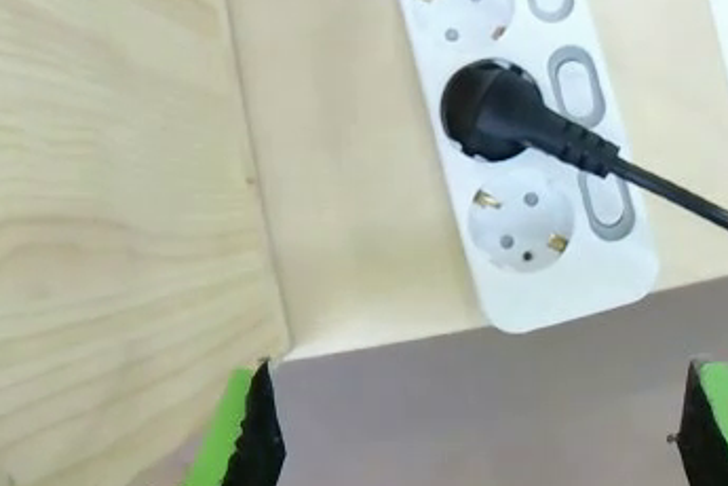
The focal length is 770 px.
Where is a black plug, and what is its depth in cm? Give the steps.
Location: (494, 115)
Opposite edges: (442, 97), (601, 137)
Span in pixels = √((601 − 442)² + (137 − 97)²) = 164 px
True span ≈ 5.9 cm
Depth = focal length × true span ÷ span in pixels = 770 × 5.9 ÷ 164 = 27.7 cm
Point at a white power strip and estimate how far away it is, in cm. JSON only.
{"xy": [556, 237], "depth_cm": 27.8}
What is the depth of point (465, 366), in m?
0.368
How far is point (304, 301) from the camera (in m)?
0.321
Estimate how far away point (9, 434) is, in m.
0.121
